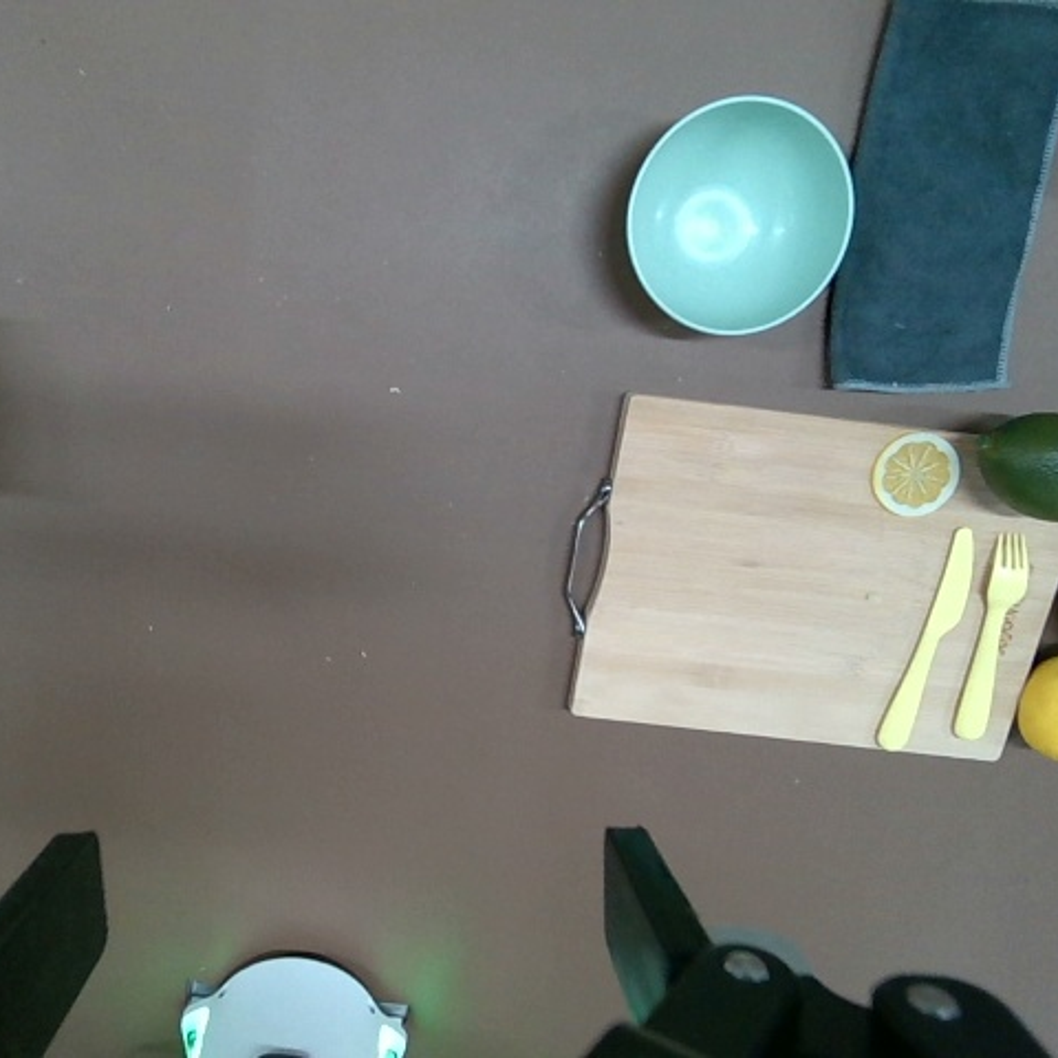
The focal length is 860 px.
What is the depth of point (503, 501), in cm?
59.6
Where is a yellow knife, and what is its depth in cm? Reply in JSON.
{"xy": [948, 605], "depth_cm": 60.2}
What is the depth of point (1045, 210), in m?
0.55
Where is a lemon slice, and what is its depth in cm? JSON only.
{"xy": [920, 468], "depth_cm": 57.6}
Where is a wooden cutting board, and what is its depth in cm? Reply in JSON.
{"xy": [763, 596], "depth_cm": 60.3}
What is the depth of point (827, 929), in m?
0.69
